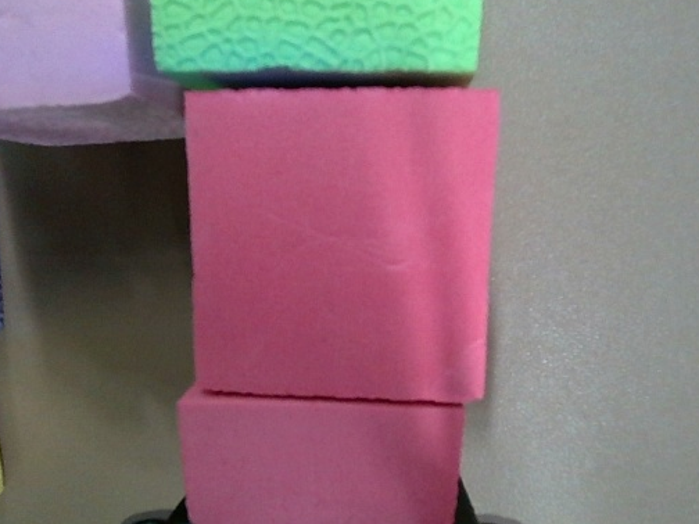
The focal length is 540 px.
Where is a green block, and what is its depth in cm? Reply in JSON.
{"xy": [229, 18], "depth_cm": 9.7}
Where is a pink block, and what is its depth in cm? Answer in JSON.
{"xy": [343, 201], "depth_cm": 10.2}
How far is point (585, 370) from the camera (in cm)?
16.4
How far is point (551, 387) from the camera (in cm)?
16.6
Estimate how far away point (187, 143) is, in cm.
10.1
